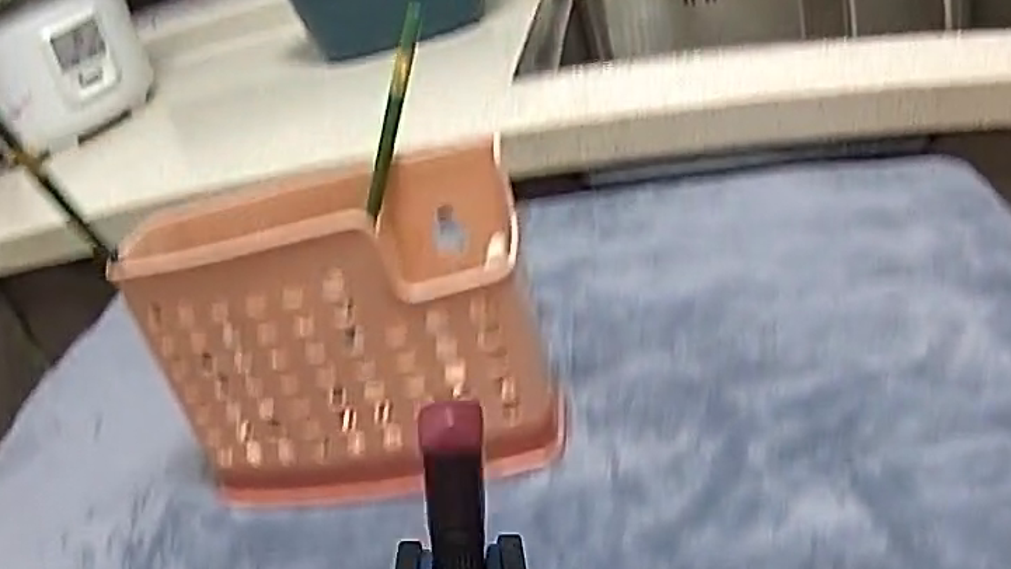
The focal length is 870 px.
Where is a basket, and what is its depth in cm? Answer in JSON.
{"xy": [304, 334], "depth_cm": 37.4}
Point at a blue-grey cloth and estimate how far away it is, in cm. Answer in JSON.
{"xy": [874, 517], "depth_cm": 31.9}
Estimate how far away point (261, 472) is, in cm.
43.4
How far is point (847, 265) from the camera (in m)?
0.471
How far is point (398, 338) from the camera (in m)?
0.375
